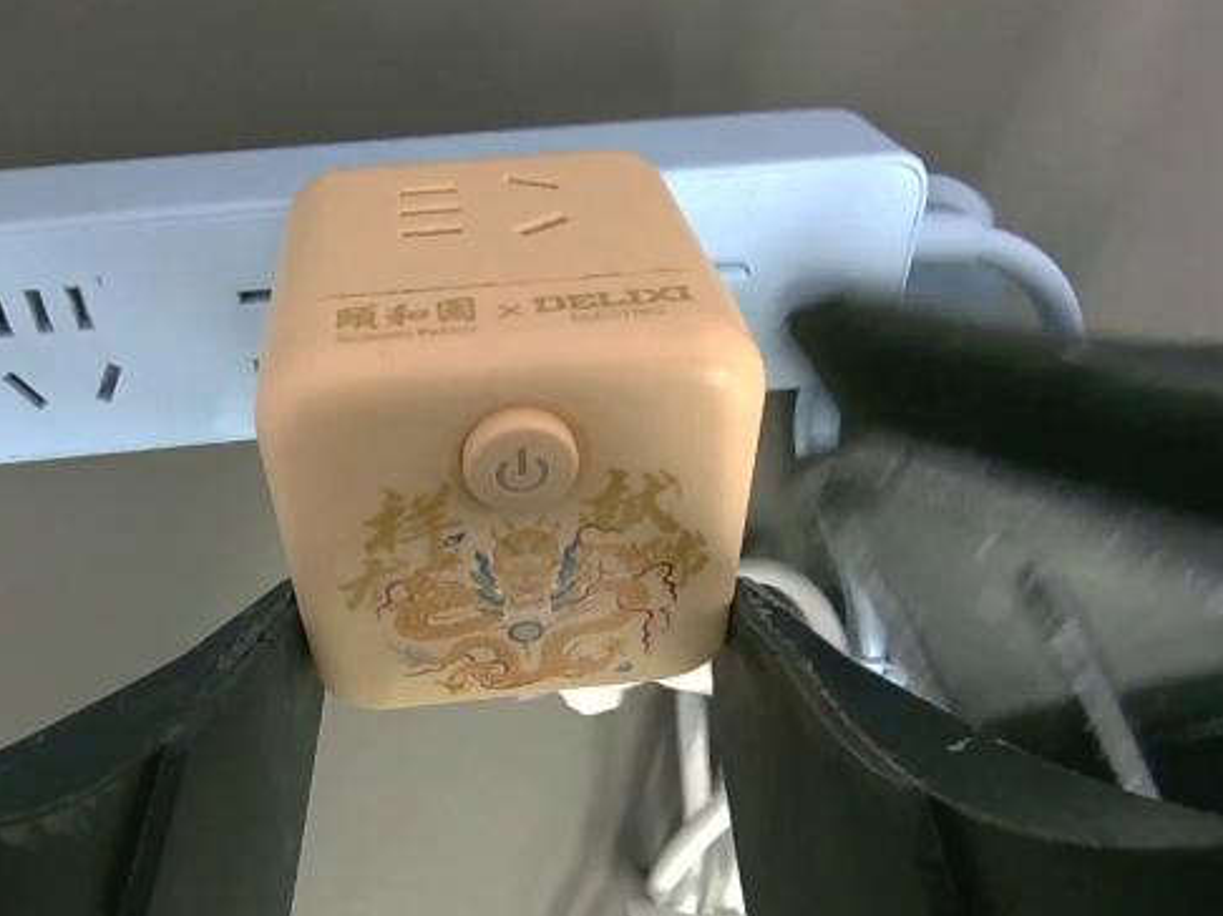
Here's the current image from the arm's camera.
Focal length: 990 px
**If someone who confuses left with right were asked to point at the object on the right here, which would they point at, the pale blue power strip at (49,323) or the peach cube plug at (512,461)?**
the pale blue power strip

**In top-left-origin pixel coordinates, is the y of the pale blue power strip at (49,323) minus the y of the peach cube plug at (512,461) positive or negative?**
negative

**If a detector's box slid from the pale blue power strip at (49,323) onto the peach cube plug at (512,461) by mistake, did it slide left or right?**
right

